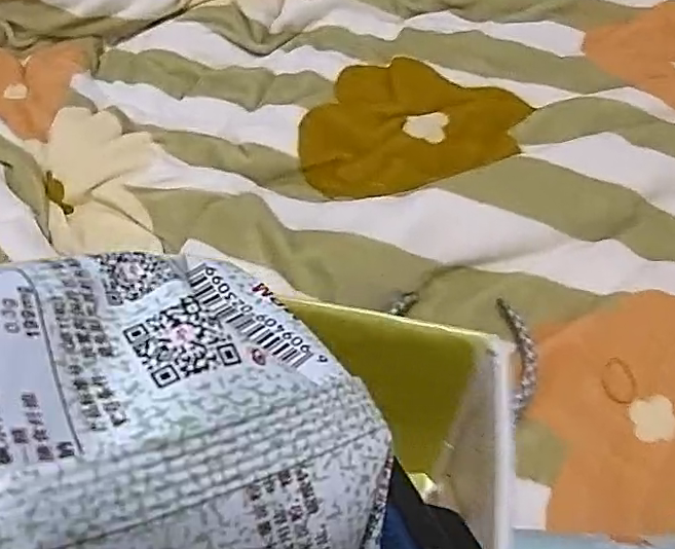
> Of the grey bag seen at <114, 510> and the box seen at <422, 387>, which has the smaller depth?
The grey bag, by the look of it.
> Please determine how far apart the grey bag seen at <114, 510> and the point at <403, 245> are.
My estimate is 51.6 centimetres.
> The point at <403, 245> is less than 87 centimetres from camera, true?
Yes
